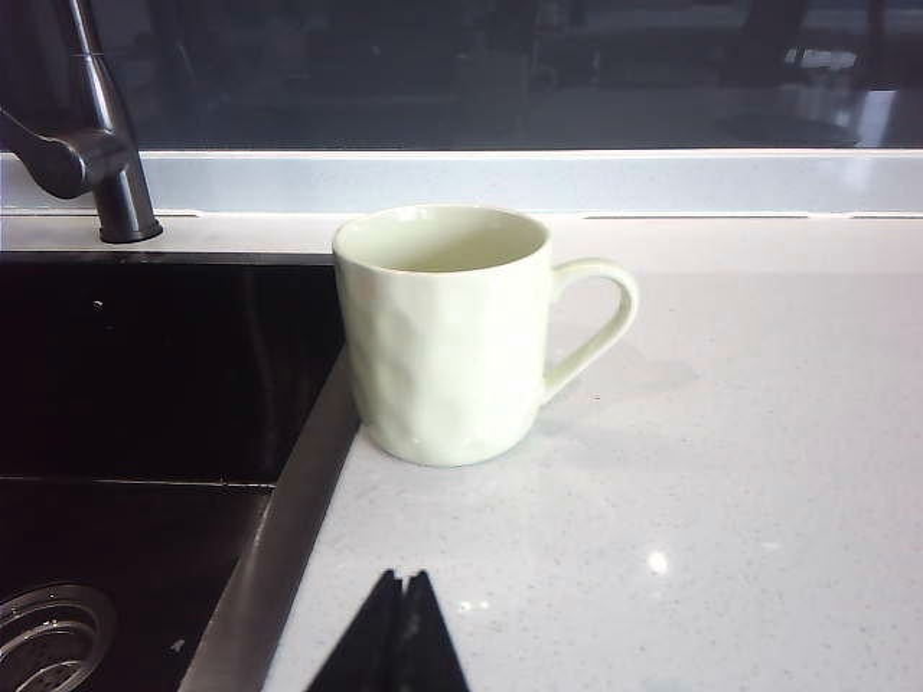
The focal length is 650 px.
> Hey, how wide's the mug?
12.3cm
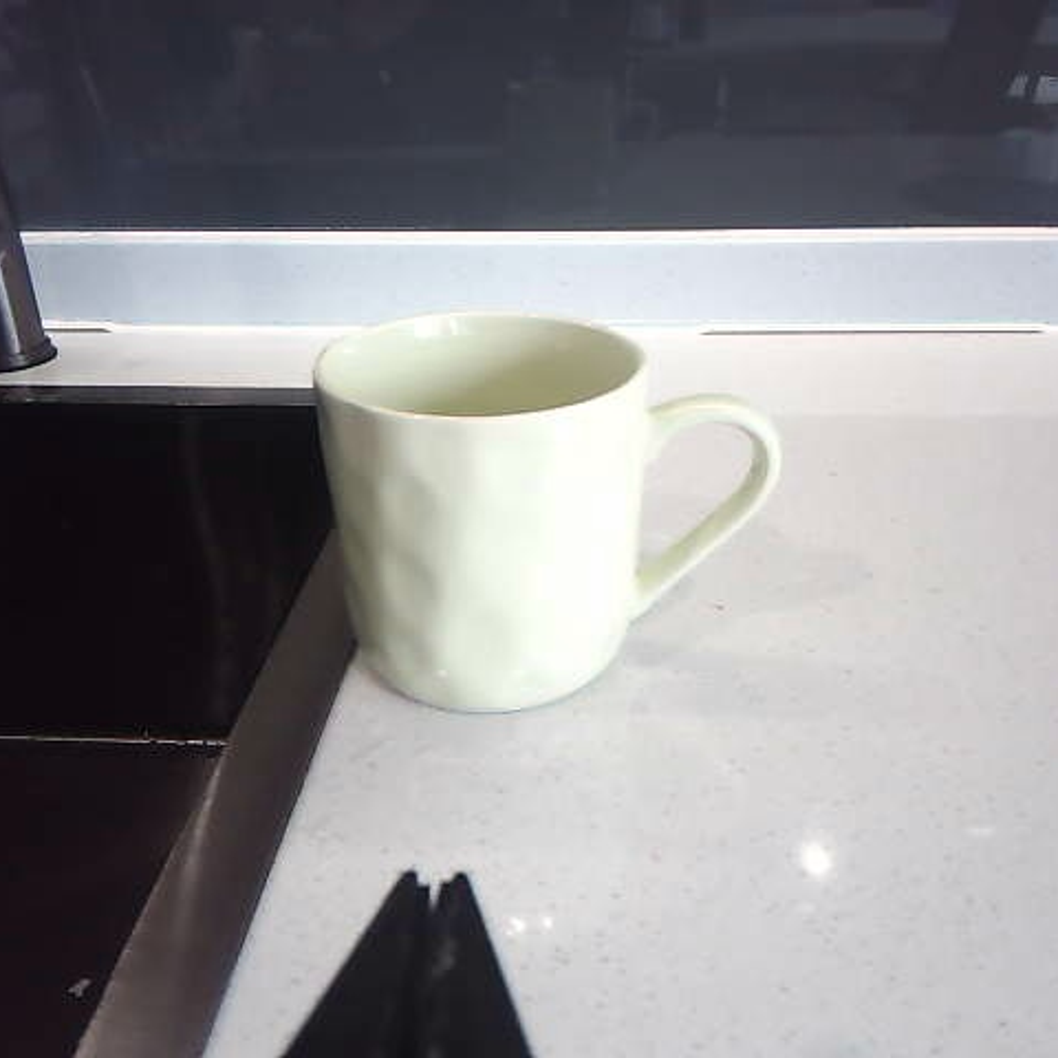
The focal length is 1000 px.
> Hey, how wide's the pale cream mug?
12.1cm
